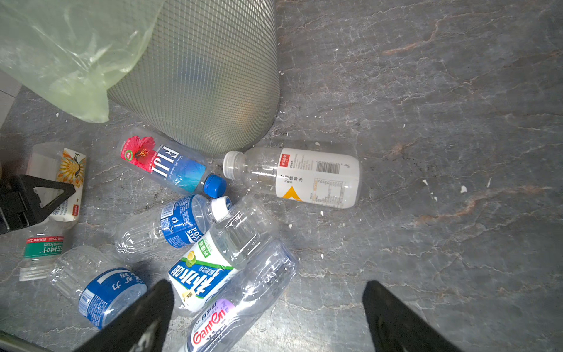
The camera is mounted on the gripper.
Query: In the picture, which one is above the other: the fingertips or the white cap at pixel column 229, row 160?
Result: the white cap at pixel column 229, row 160
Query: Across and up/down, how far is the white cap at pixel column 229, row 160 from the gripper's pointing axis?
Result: 0.064 m to the left, then 0.023 m down
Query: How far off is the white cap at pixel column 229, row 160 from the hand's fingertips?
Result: 0.217 m
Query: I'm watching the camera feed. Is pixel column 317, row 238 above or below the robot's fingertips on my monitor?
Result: above
